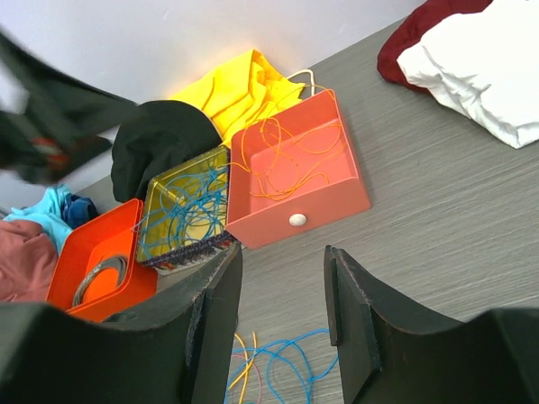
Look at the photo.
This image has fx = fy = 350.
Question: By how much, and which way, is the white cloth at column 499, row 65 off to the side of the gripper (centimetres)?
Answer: 22.4 to the right

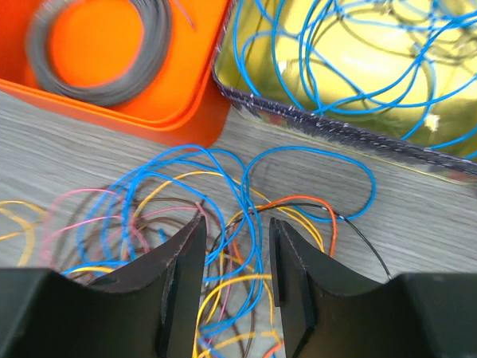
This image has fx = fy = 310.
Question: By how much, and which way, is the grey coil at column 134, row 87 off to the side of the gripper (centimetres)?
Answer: 8.0 to the left

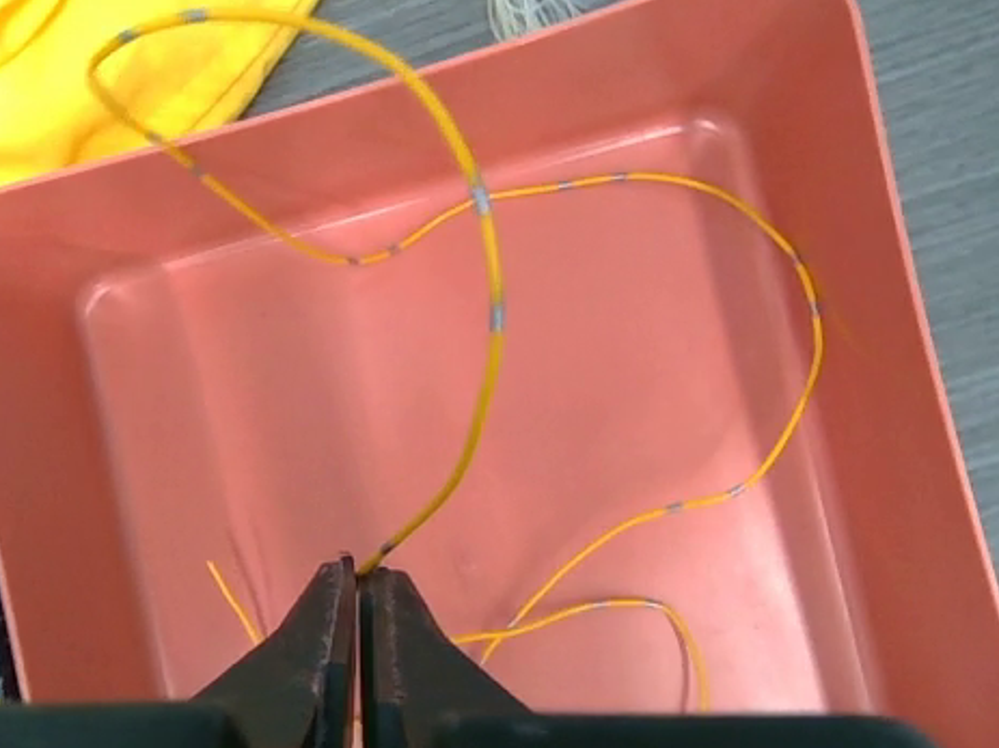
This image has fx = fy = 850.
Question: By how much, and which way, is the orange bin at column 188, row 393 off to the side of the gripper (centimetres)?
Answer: 4.8 to the left

